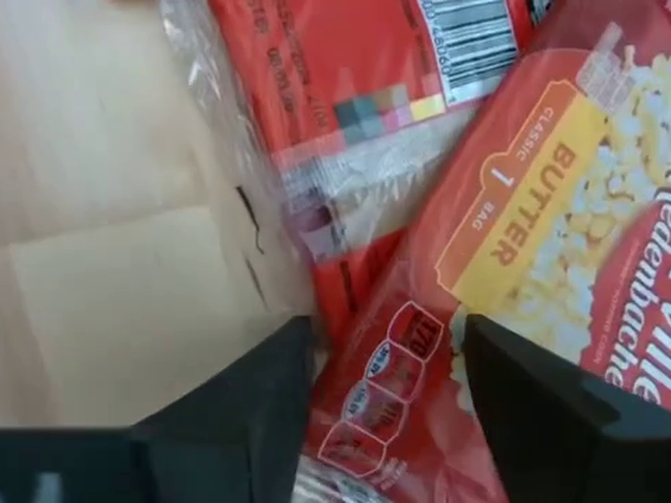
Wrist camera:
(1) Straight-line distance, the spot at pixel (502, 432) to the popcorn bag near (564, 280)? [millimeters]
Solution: 45 millimeters.
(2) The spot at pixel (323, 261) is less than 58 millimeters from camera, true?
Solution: No.
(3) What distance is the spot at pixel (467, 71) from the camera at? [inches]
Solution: 4.3 inches.
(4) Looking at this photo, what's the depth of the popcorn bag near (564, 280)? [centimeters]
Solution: 10.9 centimeters.
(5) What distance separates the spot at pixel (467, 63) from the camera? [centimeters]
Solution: 11.0 centimeters.
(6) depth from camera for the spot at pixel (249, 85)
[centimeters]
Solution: 9.7 centimeters.
